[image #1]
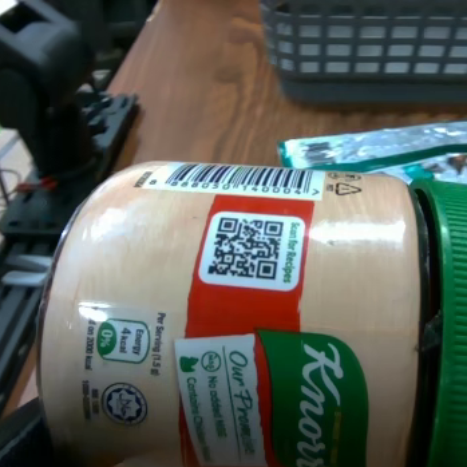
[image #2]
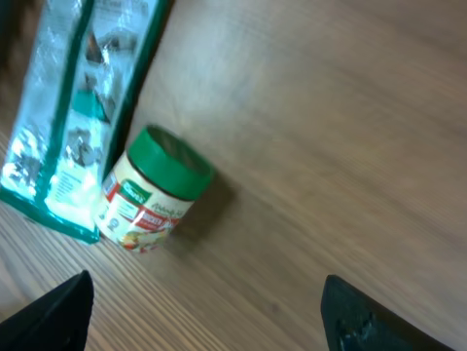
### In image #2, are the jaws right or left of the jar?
Right

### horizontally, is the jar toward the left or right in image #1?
Right

